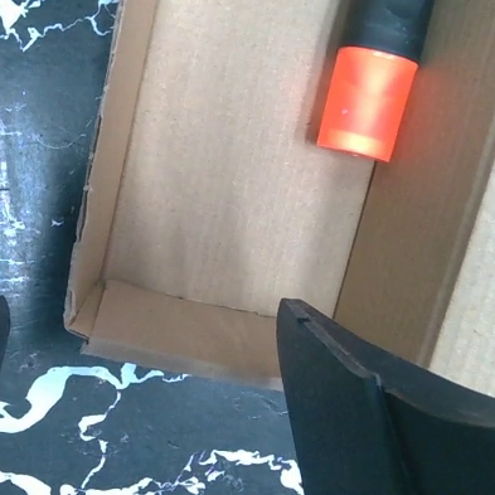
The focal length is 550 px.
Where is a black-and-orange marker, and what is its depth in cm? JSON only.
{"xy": [379, 53], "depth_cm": 17.2}
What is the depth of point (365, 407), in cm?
8.5
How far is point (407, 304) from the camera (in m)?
0.169
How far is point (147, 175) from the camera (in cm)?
19.2
